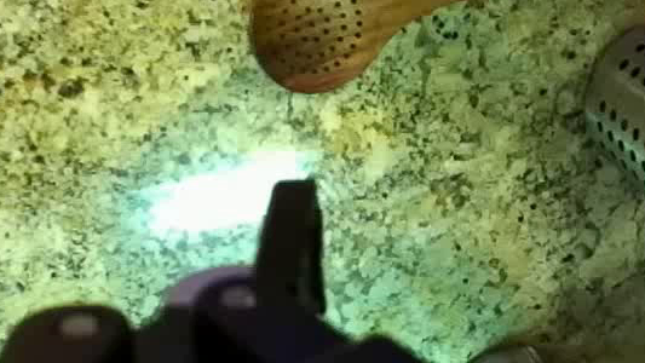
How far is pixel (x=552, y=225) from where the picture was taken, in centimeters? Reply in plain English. Pixel (x=552, y=225) is at a depth of 65.7 centimeters.
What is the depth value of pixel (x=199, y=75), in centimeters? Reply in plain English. Pixel (x=199, y=75) lies at roughly 55.1 centimeters from the camera.
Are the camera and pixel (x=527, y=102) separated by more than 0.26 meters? Yes.
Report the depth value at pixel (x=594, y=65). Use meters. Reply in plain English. Measured from the camera, pixel (x=594, y=65) is 0.601 meters away.
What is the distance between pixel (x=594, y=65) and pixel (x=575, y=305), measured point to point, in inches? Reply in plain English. The vector from pixel (x=594, y=65) to pixel (x=575, y=305) has a length of 8.0 inches.
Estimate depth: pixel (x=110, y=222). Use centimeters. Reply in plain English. The depth of pixel (x=110, y=222) is 58.6 centimeters.
